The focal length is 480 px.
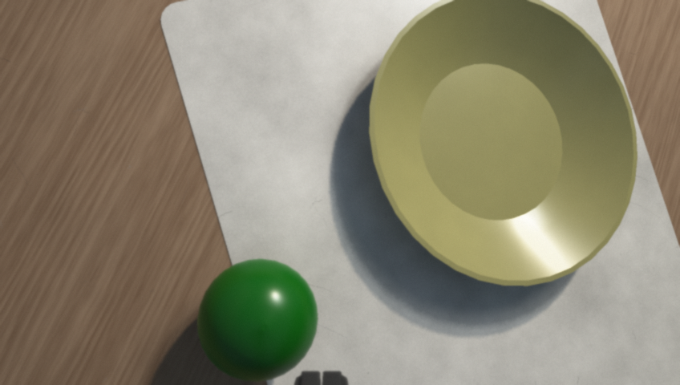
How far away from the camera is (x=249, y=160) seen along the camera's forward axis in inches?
10.56

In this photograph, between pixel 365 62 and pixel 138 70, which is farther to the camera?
pixel 365 62

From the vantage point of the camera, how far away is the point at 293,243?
0.269 metres

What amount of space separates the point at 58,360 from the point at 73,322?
0.018m

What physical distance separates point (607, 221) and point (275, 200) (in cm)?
20.0

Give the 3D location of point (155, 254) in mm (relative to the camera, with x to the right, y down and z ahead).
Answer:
(-95, 32, 251)

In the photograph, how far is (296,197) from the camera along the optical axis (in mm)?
272

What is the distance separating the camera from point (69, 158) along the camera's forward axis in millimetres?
246

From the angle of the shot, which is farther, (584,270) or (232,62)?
(584,270)

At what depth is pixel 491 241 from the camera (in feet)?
0.943

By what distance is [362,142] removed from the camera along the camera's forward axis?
0.285 metres

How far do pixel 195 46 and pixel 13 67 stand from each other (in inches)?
3.54

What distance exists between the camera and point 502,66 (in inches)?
12.22

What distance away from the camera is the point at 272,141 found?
272 mm

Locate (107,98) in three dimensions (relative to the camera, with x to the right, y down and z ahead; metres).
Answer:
(-0.122, -0.050, 0.254)

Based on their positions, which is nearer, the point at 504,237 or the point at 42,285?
the point at 42,285

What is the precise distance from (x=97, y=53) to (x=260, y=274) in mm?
149
